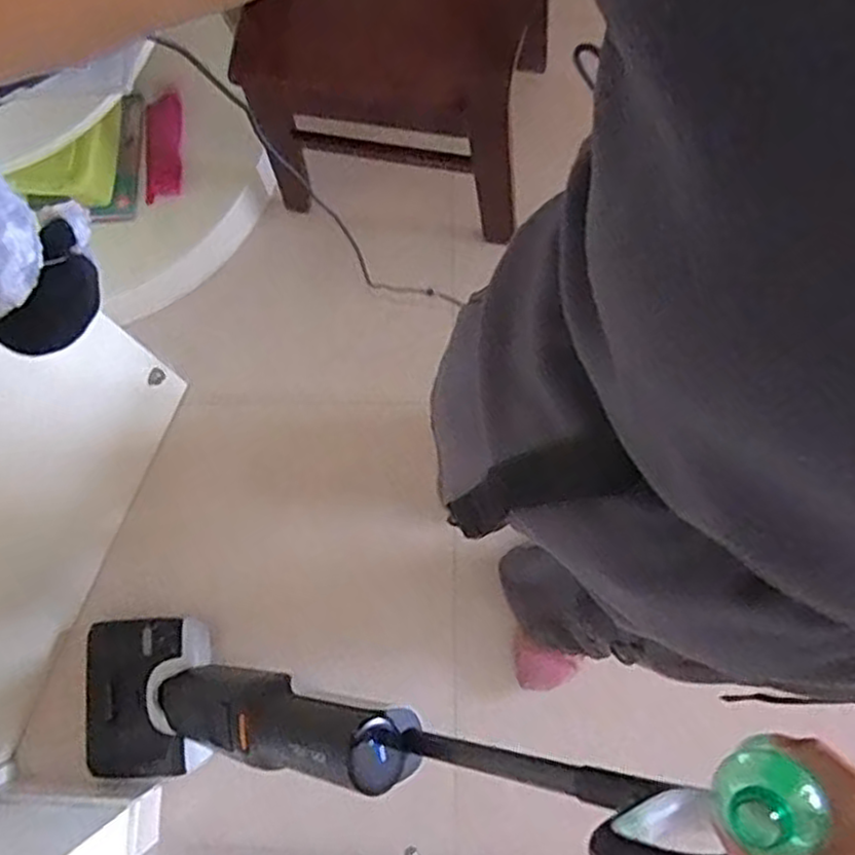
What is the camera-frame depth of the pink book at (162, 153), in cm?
143.4
